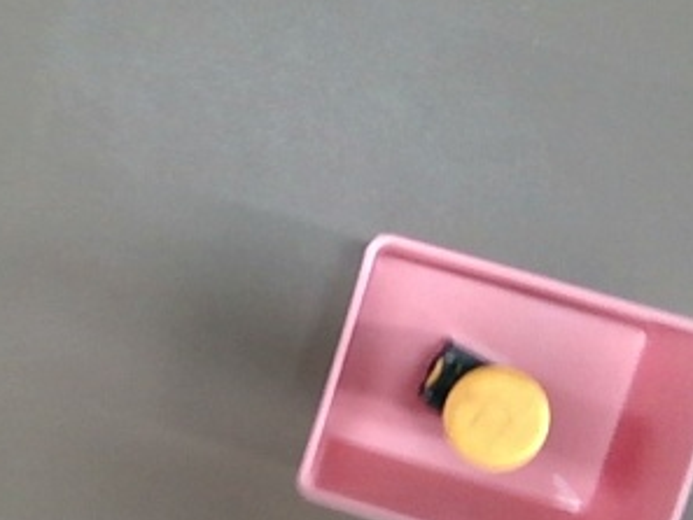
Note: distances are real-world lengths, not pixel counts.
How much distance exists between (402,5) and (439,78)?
36 millimetres

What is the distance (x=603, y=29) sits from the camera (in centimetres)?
41.6

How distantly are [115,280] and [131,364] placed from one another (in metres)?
0.041

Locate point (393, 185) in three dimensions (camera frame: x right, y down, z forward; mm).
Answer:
(20, -34, 418)

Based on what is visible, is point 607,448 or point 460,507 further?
point 607,448

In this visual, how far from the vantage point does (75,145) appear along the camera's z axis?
1.354ft

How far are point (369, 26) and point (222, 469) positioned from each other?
0.710 feet

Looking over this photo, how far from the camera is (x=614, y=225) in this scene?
1.385 ft

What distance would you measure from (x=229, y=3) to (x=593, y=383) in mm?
239

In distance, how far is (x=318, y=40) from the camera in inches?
16.25

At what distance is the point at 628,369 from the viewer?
0.425 meters

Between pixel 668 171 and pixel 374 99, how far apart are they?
0.436 feet

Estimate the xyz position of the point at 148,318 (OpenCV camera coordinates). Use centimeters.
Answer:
(-9.4, 2.7, 41.9)

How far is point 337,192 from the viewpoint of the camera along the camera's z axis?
418mm

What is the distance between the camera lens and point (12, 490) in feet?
1.387

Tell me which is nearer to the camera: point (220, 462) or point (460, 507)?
point (460, 507)

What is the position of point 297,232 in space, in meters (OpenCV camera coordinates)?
(-0.023, -0.013, 0.418)

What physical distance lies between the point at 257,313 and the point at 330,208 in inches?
2.32

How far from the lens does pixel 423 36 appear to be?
0.414 metres

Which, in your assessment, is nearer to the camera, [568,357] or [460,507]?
[460,507]

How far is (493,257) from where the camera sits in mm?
421
